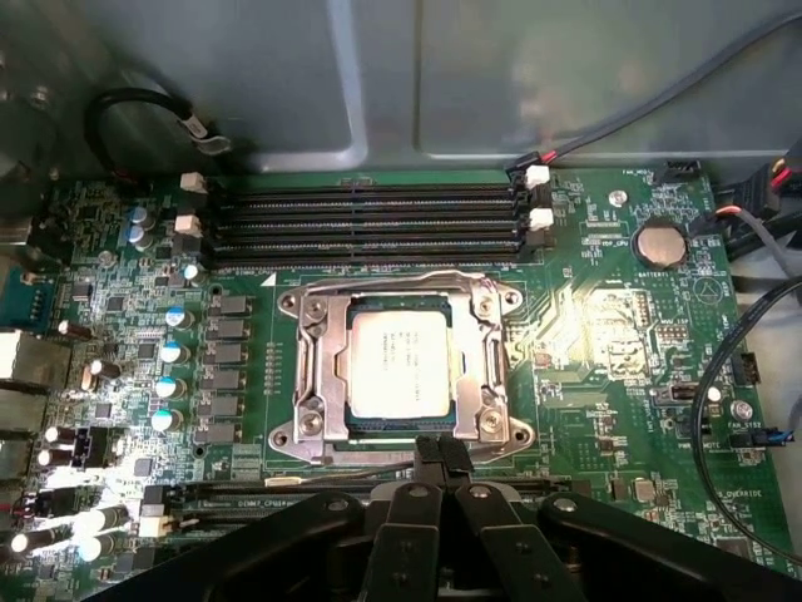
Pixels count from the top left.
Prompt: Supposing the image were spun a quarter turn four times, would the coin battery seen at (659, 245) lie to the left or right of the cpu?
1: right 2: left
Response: 1

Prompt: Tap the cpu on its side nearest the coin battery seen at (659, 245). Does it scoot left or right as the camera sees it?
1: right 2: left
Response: 2

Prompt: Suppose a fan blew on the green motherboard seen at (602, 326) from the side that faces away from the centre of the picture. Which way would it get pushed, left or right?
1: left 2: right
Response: 1

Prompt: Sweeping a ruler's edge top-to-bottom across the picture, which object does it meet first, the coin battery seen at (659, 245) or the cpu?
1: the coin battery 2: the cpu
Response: 1

